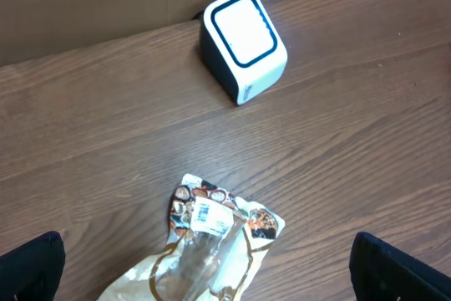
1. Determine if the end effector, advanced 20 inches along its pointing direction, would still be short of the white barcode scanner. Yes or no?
No.
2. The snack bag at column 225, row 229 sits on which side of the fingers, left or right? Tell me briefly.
The snack bag? right.
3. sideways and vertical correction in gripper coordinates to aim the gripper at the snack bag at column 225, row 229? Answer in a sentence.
Go 1 inch right and 6 inches down.
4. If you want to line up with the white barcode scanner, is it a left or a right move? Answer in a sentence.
Pretty sure it's right.
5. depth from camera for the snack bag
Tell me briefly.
Roughly 13 inches from the viewpoint.
